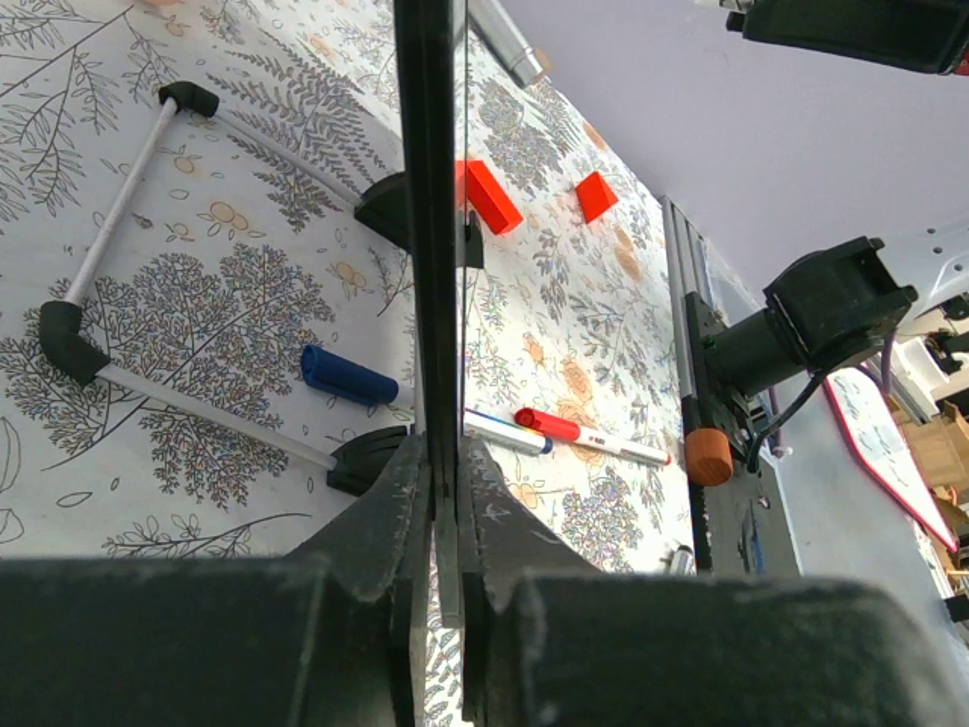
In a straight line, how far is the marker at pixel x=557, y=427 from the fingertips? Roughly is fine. 8 inches, roughly.
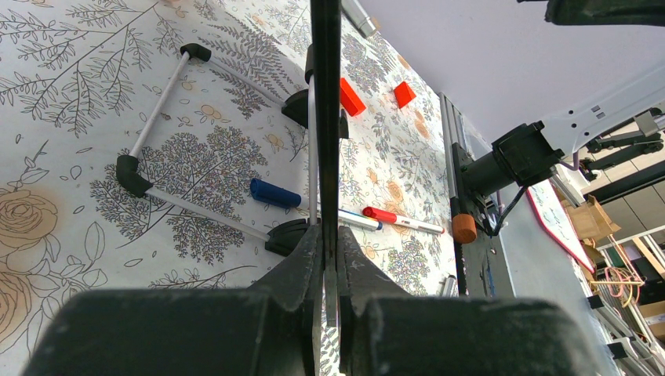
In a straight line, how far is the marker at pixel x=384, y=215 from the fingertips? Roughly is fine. 8 inches, roughly.
